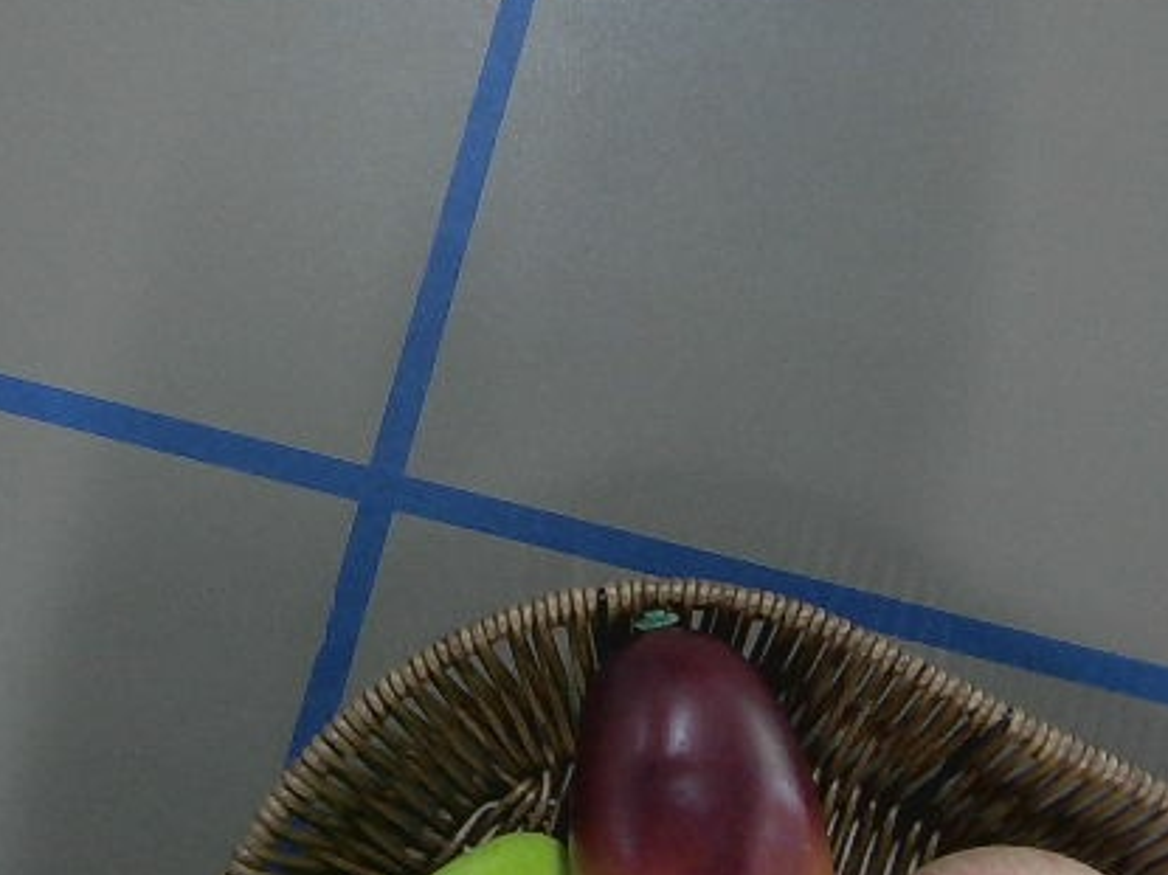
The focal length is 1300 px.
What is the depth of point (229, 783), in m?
0.349
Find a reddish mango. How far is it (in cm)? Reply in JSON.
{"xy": [696, 820], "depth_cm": 28.4}
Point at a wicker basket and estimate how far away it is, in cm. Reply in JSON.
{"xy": [451, 752], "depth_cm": 33.6}
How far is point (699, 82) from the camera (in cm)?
40.0
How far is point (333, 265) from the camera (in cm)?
38.3
